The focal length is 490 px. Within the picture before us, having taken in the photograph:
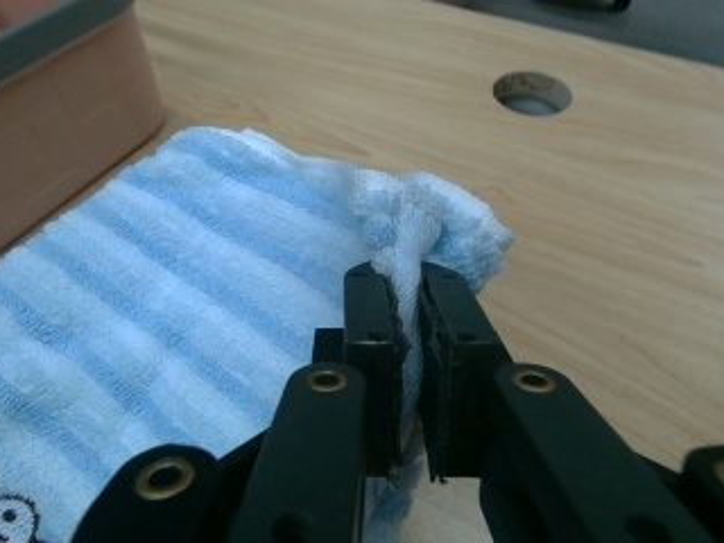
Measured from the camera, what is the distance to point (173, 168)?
0.573ft

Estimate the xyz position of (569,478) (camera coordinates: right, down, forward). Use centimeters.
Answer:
(2.2, 2.2, 5.1)

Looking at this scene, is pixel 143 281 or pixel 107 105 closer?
pixel 143 281

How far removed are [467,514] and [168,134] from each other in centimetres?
26.1

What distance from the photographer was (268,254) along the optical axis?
0.155m

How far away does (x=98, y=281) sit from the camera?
0.492 ft

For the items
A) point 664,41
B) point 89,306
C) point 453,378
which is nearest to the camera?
point 453,378

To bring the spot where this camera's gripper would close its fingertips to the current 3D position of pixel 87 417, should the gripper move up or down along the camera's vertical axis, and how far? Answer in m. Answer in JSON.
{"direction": "down", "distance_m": 0.030}

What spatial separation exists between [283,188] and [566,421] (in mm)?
125

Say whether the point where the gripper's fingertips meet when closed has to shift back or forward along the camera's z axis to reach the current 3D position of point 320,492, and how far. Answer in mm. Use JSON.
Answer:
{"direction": "back", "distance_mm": 62}

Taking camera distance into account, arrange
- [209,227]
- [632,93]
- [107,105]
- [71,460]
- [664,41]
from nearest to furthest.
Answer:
[71,460] < [209,227] < [107,105] < [632,93] < [664,41]

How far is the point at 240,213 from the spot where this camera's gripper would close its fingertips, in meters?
0.076

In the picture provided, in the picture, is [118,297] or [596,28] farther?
[596,28]

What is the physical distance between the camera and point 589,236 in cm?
24.0

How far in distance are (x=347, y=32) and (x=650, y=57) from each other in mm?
212

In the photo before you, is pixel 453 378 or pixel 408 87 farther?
pixel 408 87

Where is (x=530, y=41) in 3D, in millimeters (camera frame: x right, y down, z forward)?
(120, -164, 350)

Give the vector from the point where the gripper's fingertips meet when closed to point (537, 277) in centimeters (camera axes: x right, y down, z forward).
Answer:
(7.3, -0.4, 11.3)

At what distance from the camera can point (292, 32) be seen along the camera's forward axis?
1.205 feet

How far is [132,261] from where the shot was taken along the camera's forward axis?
159 mm

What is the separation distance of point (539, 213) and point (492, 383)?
0.198 meters

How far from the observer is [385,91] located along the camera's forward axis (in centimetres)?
31.8

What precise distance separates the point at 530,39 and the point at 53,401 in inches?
14.36

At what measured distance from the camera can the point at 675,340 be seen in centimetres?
20.5

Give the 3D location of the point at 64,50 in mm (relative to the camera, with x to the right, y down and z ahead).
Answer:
(-135, -100, 220)

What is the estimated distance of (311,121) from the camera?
301mm

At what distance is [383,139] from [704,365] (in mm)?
193
